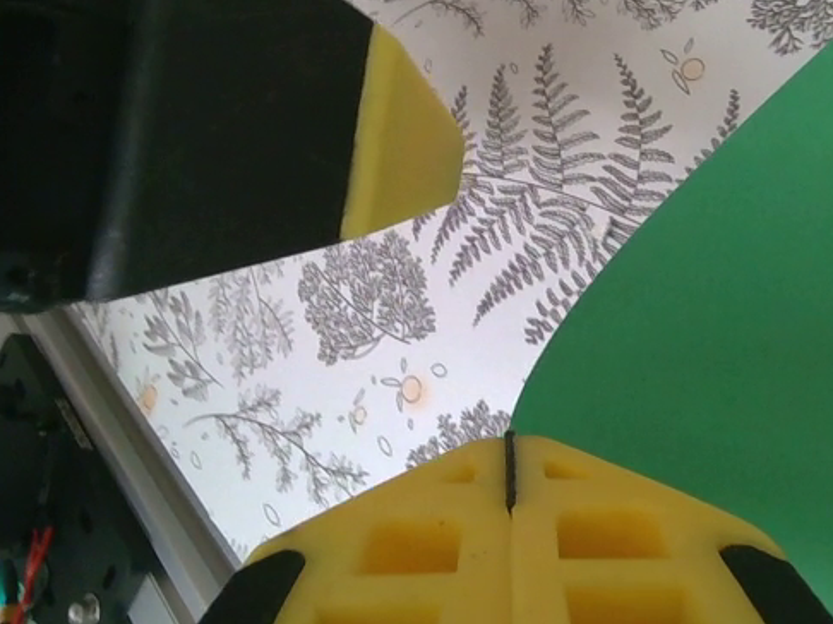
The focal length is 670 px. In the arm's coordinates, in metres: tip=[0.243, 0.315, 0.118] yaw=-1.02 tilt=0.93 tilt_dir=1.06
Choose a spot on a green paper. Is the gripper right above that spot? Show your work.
Green paper: pixel (708, 386)
Spot straight below the gripper: (724, 456)
Offset right in the image ≈ 0.009 m (measured in the arm's xy plane; from this camera angle, the point appears left of the landing spot)
Offset up in the image ≈ 0.016 m
Image right, in the arm's axes = (cos(yaw), sin(yaw)) = (cos(-1.02), sin(-1.02)) = (0.523, -0.852)
Image up, in the arm's axes = (-sin(yaw), cos(yaw)) = (0.852, 0.523)
Move = offset right · image right + offset up · image up = 0.009 · (0.523, -0.852) + 0.016 · (0.852, 0.523) = (0.018, 0.001) m
Goal = tip + move = (0.243, 0.315) + (0.018, 0.001) = (0.261, 0.316) m
Length of the move = √(0.018² + 0.001²) = 0.018 m
Lined up (within 0.02 m)? 0.018 < 0.02, so yes
